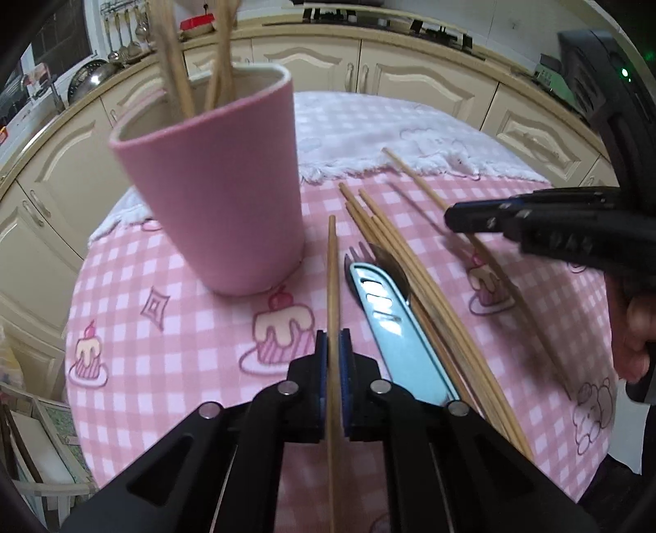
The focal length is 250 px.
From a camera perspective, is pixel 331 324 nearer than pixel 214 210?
No

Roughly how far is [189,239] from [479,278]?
181 mm

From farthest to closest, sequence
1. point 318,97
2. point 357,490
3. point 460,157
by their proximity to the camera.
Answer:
point 318,97 > point 460,157 > point 357,490

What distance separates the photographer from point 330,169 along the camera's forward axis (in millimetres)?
200

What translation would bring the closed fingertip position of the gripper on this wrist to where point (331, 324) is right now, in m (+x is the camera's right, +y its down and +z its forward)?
(0.001, -0.008, 0.003)

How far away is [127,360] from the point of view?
0.12 m

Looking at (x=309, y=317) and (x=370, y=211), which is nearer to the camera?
(x=309, y=317)

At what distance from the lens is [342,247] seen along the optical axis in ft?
0.55

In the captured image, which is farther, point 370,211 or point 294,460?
point 370,211

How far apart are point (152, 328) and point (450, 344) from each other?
7.24 inches

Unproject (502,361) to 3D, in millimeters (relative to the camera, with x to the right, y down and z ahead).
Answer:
(112, 56, 129)

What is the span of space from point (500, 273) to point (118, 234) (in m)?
0.32

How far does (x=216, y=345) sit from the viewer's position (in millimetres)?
130

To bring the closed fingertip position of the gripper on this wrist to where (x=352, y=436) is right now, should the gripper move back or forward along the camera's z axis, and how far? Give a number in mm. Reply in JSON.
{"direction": "back", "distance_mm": 64}

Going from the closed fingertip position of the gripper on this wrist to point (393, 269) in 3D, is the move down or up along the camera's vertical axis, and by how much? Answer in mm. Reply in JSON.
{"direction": "up", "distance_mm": 38}

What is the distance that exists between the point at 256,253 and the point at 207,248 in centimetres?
2.4

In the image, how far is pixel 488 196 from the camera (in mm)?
205

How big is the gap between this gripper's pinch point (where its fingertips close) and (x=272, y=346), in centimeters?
3.2

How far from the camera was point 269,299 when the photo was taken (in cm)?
14.6

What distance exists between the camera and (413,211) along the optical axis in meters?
0.19

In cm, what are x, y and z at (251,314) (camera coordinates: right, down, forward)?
(-4.6, 2.3, 14.1)

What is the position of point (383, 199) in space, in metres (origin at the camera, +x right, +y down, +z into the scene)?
(0.041, -0.059, 0.190)

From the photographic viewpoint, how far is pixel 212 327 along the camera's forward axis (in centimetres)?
13.5

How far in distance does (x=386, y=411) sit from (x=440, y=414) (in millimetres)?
18

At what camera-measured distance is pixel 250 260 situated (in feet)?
0.39

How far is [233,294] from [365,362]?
0.09m

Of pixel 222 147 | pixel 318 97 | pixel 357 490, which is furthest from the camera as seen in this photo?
pixel 318 97
